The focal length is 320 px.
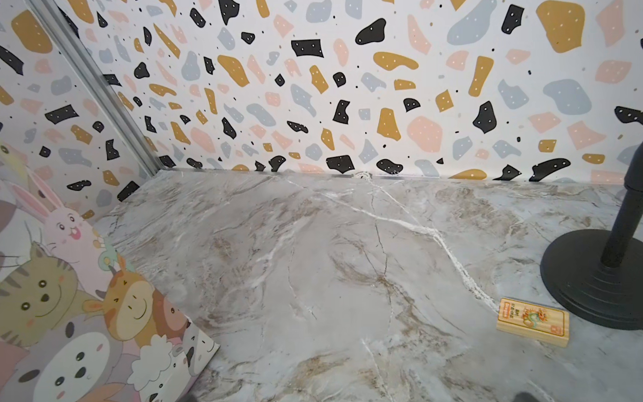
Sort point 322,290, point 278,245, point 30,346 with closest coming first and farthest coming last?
1. point 30,346
2. point 322,290
3. point 278,245

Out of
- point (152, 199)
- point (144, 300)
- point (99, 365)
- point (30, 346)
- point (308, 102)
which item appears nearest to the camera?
point (30, 346)

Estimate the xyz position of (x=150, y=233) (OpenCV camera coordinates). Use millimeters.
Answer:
(-313, 60, 621)

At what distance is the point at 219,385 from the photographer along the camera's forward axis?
333 mm

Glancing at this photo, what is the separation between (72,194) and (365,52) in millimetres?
686

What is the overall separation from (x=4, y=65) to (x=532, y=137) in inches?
35.91

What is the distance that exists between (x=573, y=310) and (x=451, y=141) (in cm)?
29.0

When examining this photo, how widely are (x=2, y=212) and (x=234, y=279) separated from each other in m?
0.268

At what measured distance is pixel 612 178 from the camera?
0.403 m

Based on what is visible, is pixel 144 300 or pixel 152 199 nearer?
pixel 144 300

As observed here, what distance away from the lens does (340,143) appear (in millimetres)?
592

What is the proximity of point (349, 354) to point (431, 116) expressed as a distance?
0.350m

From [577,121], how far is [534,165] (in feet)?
0.252

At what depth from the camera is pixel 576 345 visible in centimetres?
25.2

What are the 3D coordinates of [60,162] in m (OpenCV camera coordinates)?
(-0.537, -0.070, 0.733)

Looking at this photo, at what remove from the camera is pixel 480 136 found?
463 millimetres

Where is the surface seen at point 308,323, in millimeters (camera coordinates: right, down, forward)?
(-14, 135, 359)

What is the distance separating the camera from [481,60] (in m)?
0.410

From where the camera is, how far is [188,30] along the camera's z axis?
1.965 feet

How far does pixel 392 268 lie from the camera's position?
38.6 centimetres

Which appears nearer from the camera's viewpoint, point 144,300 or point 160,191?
point 144,300

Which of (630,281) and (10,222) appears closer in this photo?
(10,222)

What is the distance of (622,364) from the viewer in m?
0.229
